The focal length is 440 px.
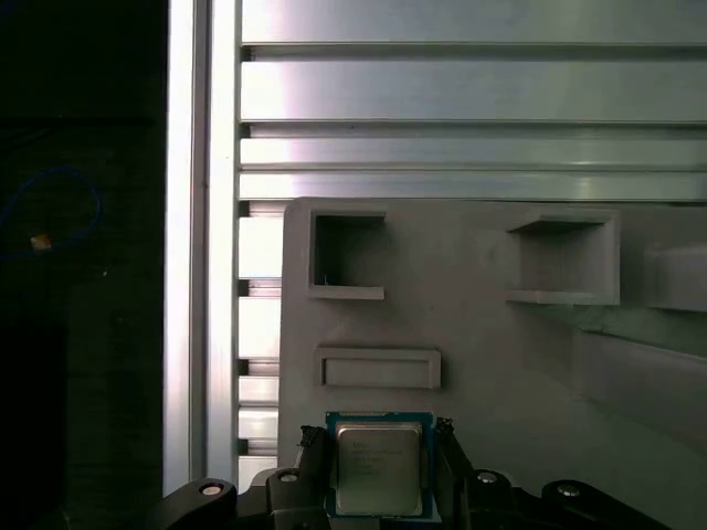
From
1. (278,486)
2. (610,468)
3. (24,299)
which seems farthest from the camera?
(24,299)

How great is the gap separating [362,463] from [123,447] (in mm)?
1126

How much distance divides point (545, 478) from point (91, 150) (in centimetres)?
121.2

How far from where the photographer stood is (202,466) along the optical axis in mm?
220

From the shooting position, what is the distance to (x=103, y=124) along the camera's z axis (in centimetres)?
106.4

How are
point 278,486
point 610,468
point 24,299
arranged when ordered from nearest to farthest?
point 278,486 < point 610,468 < point 24,299

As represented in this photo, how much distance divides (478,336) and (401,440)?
82 millimetres

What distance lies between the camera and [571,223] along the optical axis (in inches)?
7.11

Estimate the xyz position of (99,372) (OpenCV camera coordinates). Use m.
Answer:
(-0.620, 0.250, 1.057)

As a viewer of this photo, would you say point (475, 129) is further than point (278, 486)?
Yes

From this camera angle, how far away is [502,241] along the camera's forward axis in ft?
0.692

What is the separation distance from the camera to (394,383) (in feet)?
0.660

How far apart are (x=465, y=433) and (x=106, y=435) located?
1116mm

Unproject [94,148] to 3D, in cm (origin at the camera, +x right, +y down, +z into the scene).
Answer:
(-64.6, -30.4, 107.7)

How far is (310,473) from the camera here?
11.7 cm

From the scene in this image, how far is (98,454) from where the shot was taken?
1051mm

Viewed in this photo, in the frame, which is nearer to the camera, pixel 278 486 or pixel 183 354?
pixel 278 486

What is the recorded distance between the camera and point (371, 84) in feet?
0.722

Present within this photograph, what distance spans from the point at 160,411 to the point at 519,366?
1019 mm

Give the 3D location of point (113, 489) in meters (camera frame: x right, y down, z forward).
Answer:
(-0.585, 0.533, 1.050)

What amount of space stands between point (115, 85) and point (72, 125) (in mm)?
144

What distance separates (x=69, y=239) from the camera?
1.069 meters
